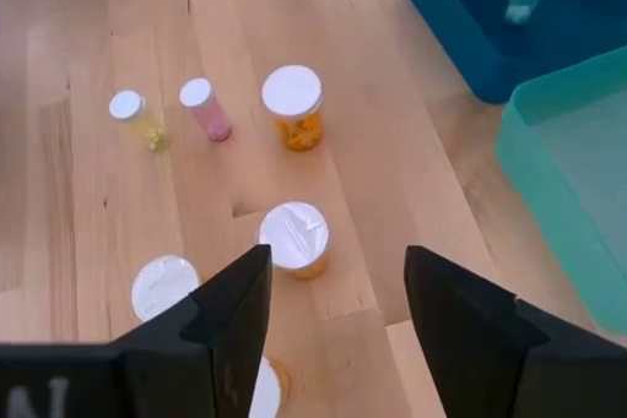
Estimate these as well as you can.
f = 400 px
Horizontal side of the fingertips where the white cap located at (293, 85) appears: left
In the image, the blue bin located at (588, 21) is, relative to the white cap located at (293, 85), on the right.
Considering only the image's vertical axis, the way the white cap located at (293, 85) lies from the blue bin located at (588, 21) is down.
